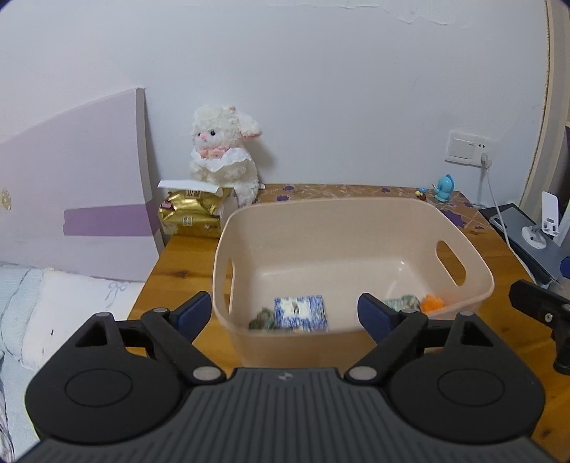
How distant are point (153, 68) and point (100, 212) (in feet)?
1.34

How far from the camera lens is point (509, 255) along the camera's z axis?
420mm

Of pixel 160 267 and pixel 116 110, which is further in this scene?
pixel 116 110

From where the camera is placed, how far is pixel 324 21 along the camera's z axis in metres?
0.45

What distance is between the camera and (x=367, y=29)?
44.6cm

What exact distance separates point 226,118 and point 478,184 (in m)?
0.73

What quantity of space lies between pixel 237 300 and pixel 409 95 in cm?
58.5

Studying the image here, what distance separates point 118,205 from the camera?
60.7 cm

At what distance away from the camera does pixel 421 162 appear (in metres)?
0.63

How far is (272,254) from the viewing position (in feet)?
1.30

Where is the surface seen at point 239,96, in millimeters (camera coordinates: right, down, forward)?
(-105, -313, 553)

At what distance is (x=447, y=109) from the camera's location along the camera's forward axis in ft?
1.76

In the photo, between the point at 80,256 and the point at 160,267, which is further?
the point at 80,256

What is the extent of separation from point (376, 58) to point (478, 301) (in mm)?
542

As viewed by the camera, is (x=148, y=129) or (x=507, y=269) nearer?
(x=507, y=269)

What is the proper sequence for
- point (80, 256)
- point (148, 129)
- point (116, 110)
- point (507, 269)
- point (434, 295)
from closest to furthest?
1. point (434, 295)
2. point (507, 269)
3. point (116, 110)
4. point (148, 129)
5. point (80, 256)

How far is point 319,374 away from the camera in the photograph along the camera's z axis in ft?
0.20

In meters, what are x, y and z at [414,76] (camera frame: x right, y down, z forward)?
(0.307, -0.369, 0.499)

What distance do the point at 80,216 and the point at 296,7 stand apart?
31.54 inches

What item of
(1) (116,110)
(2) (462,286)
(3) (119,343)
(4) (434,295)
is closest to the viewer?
(3) (119,343)

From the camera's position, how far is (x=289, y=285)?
1.283 feet

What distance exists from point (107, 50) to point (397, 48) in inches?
28.37

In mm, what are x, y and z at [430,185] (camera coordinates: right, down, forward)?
(409, -131, 660)
